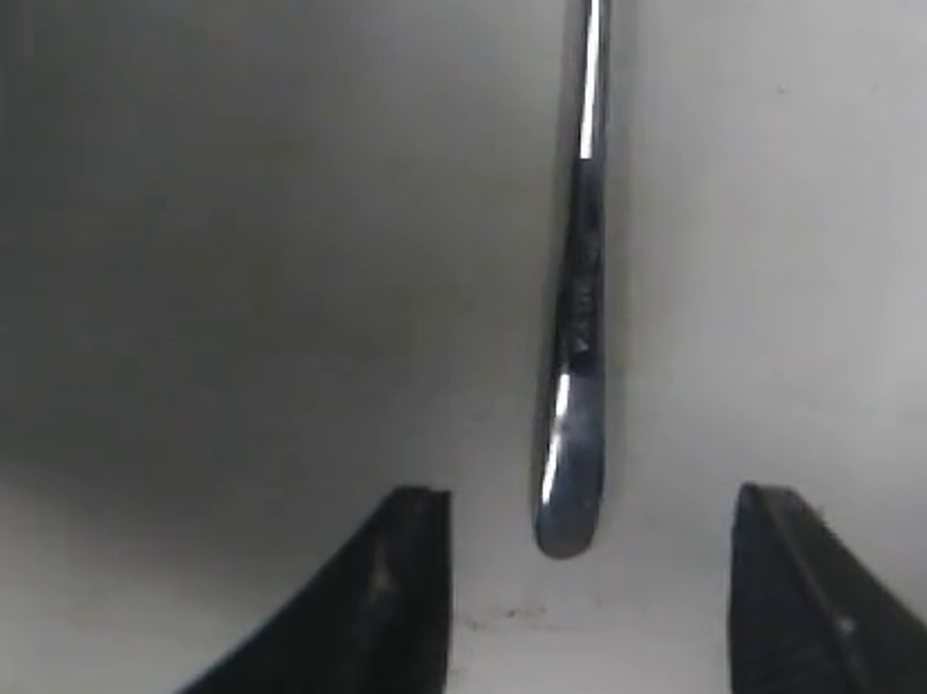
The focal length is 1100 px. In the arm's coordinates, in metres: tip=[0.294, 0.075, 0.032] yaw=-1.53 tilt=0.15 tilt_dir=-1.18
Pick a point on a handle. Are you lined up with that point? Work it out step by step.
Handle: at (581, 233)
Going straight down, the gripper lands at: (550, 394)
Error right in the image ≈ 0.004 m
Error up in the image ≈ 0.024 m
Image right, in the arm's axes = (cos(yaw), sin(yaw)) = (cos(-1.53), sin(-1.53)) = (0.041, -0.999)
Image up, in the arm's axes = (-sin(yaw), cos(yaw)) = (0.999, 0.041)
Move = error right × image right + error up × image up = 0.004 × (0.041, -0.999) + 0.024 × (0.999, 0.041) = (0.024, -0.003) m
Goal = tip + move = (0.294, 0.075) + (0.024, -0.003) = (0.318, 0.072) m
Distance to move = √(0.024² + (-0.003)²) = 0.024 m
Lined up (within 0.02 m)? 0.024 ≥ 0.02, so no
